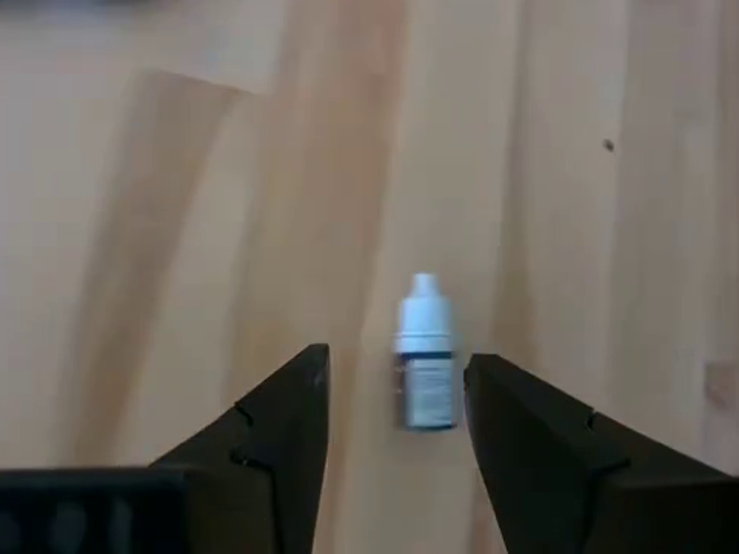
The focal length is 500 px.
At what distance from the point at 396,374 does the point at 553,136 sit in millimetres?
107

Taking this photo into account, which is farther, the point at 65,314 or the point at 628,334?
the point at 628,334

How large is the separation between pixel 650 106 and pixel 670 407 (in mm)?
117

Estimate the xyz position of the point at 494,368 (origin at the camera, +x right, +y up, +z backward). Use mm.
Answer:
(24, -17, -95)

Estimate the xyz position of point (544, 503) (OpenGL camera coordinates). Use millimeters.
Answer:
(26, -33, -73)

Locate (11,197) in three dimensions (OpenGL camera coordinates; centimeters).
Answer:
(-10.7, 2.4, -14.5)

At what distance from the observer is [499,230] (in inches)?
7.07

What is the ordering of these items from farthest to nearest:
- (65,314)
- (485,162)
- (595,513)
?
(485,162), (65,314), (595,513)

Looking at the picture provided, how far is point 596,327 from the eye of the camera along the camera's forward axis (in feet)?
0.604

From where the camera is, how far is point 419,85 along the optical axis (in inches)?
7.05

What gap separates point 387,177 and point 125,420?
11.3cm

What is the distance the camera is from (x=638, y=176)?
0.196 meters

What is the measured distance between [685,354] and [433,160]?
122mm

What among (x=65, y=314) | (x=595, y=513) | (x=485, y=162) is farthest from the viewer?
(x=485, y=162)

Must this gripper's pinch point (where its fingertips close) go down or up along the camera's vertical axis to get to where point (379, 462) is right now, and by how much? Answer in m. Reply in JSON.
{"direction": "down", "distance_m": 0.040}

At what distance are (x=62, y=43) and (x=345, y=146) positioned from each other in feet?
0.309

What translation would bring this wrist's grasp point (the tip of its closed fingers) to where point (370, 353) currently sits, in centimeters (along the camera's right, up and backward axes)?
(-0.7, -0.5, -5.5)

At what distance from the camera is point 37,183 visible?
14.7cm

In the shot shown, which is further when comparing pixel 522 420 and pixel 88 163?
pixel 88 163

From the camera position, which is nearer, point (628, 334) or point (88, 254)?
point (88, 254)

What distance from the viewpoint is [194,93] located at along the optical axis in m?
0.160

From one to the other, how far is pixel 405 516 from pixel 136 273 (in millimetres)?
115

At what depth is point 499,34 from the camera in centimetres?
18.9

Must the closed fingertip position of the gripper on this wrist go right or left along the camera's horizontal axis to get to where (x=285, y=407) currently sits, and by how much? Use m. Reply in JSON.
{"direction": "left", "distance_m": 0.020}

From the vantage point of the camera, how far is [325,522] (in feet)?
0.509

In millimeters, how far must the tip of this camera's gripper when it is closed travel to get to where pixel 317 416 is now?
30

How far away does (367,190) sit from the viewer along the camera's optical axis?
17.0cm
